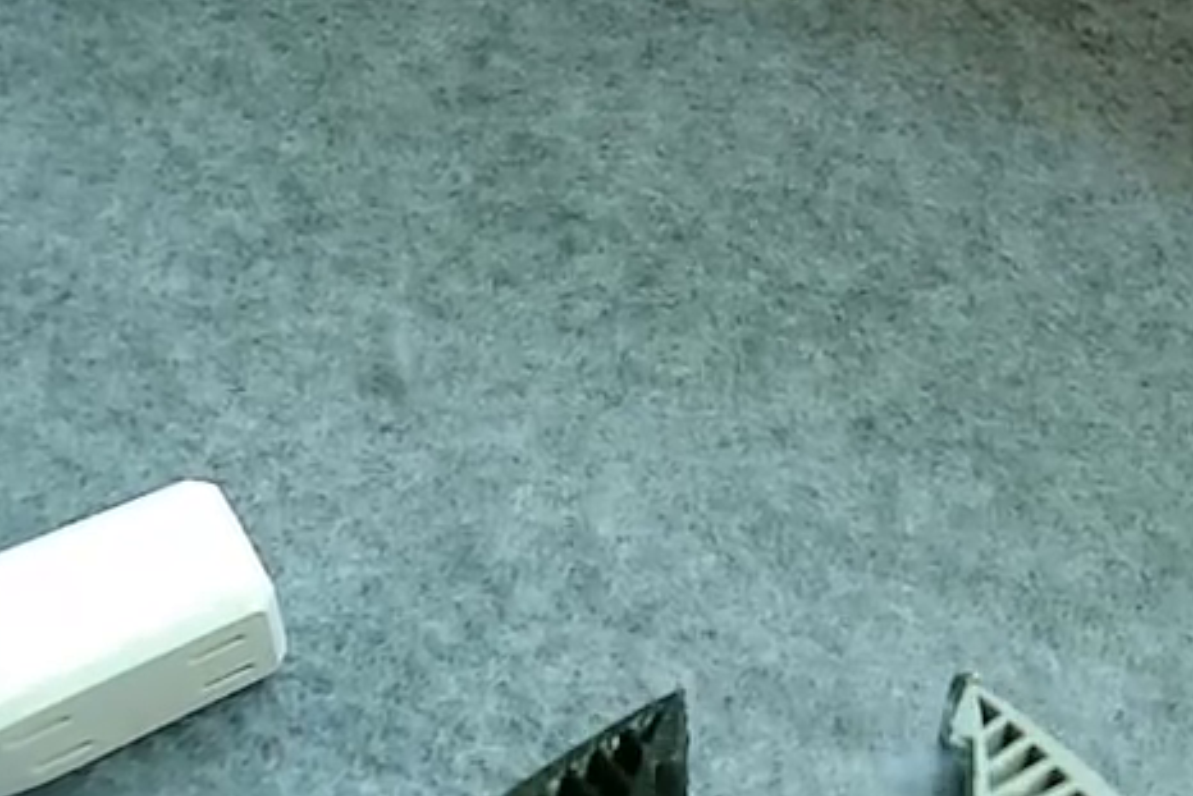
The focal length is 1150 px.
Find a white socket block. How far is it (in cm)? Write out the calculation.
Position in the image: (93, 638)
Edges: (41, 535), (123, 743)
Size in the image = sqrt((123 - 41)**2 + (743 - 535)**2) = 224 px
Actual size ~ 2.9 cm
Distance from the camera = focal length * actual size / size in the image = 1150 * 2.9 / 224 = 14.9 cm
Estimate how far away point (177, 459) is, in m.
0.18
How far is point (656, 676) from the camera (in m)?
0.18
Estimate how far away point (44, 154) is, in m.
0.19
